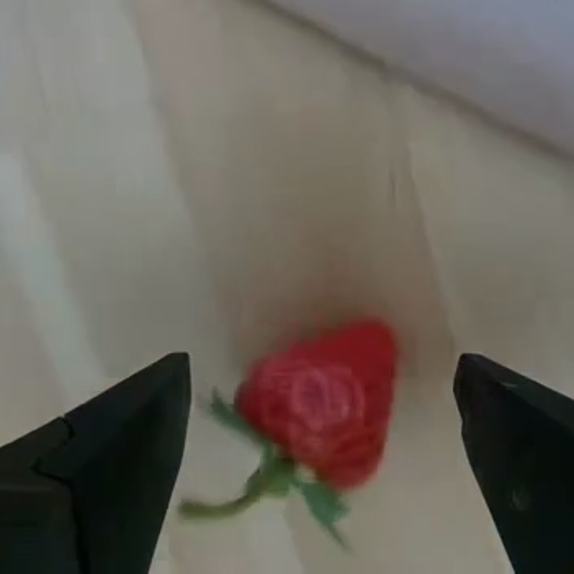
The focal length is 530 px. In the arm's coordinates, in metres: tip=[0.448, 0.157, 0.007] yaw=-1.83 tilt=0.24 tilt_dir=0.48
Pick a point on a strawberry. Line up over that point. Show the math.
Strawberry: at (318, 403)
Going straight down, the gripper lands at: (326, 377)
Gap right in the image: about -0.001 m
Gap up in the image: about -0.002 m
Image right, in the arm's axes = (cos(yaw), sin(yaw)) = (cos(-1.83), sin(-1.83)) = (-0.256, -0.967)
Image up, in the arm's axes = (-sin(yaw), cos(yaw)) = (0.967, -0.256)
Move = gap right * image right + gap up * image up = -0.001 * (-0.256, -0.967) + (-0.002) * (0.967, -0.256) = (-0.002, 0.001) m
Target = tip + move = (0.448, 0.157) + (-0.002, 0.001) = (0.446, 0.158) m
Distance to move = sqrt((-0.002)^2 + 0.001^2) = 0.002 m
Lined up already (within 0.02 m)? 0.002 < 0.02, so yes
